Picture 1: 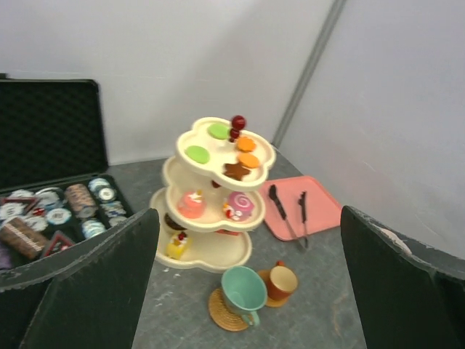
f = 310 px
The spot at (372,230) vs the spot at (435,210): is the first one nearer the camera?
Yes.

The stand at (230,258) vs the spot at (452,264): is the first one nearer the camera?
No.

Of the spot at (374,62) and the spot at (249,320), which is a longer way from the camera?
The spot at (374,62).

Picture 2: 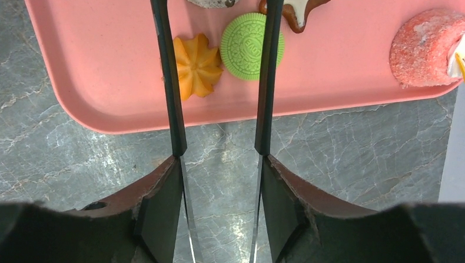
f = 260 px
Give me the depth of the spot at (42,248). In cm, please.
3.6 cm.

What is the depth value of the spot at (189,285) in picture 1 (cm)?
64.5 cm.

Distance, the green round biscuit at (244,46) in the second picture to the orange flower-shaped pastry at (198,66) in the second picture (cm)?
3.3 cm.

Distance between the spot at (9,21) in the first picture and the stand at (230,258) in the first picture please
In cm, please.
62.2 cm.

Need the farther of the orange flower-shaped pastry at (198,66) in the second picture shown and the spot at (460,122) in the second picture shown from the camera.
The spot at (460,122) in the second picture shown.

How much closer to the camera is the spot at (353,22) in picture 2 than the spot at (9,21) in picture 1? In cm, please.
39.5 cm.

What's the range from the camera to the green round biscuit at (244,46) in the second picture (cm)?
16.9 cm.

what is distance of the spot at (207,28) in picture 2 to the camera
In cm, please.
16.8 cm.

